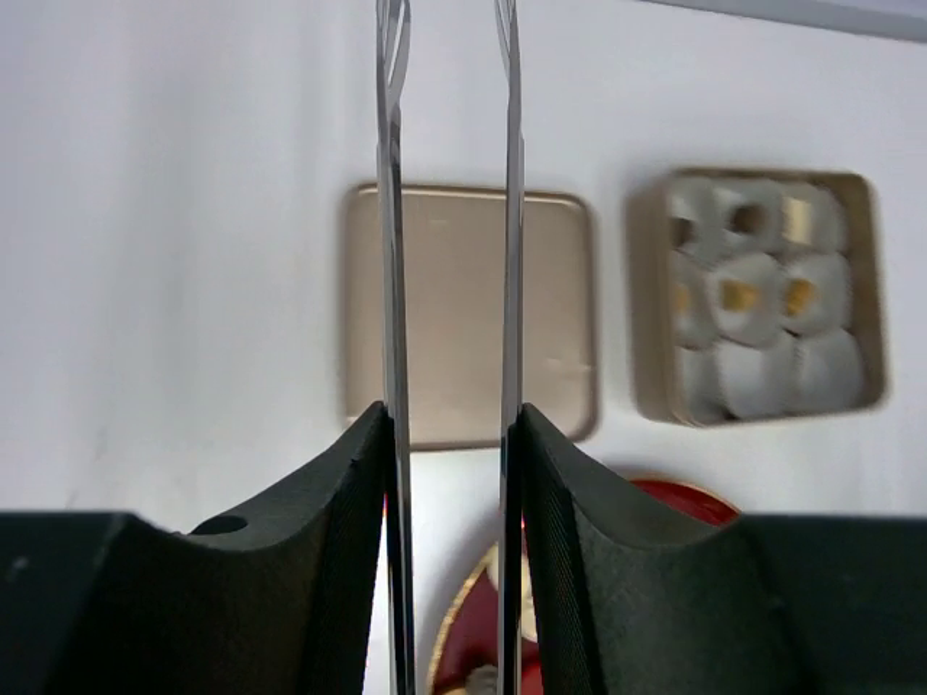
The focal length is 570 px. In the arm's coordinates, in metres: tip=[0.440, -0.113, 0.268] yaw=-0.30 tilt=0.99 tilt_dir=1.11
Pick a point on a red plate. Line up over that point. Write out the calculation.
Red plate: pixel (465, 647)
Spot straight below the gripper: (370, 409)
Gap right in the image ≈ 0.068 m
Gap up in the image ≈ -0.166 m
Image right, in the arm's axes = (cos(yaw), sin(yaw)) = (cos(-0.30), sin(-0.30)) = (0.955, -0.296)
Image up, in the arm's axes = (-sin(yaw), cos(yaw)) = (0.296, 0.955)
Move = gap right × image right + gap up × image up = 0.068 × (0.955, -0.296) + (-0.166) × (0.296, 0.955) = (0.016, -0.179) m
Goal = tip + move = (0.440, -0.113) + (0.016, -0.179) = (0.456, -0.292) m
Length of the move = √(0.016² + (-0.179)²) = 0.180 m
Lined up before the move (within 0.02 m)? 0.180 ≥ 0.02, so no
